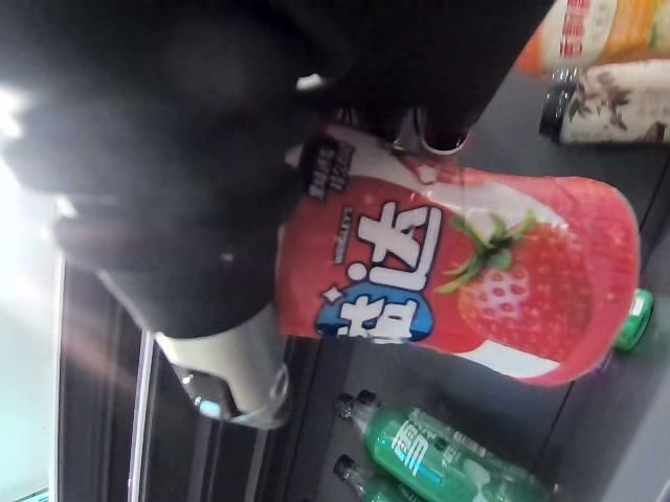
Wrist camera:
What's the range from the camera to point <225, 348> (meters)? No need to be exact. About 0.07 meters
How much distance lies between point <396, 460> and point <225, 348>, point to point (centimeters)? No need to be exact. About 31 centimeters
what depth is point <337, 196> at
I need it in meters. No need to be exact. About 0.08 meters
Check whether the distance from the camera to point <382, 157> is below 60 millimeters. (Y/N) N
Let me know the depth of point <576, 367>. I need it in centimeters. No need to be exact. About 9 centimeters
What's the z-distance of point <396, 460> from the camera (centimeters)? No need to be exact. About 31 centimeters
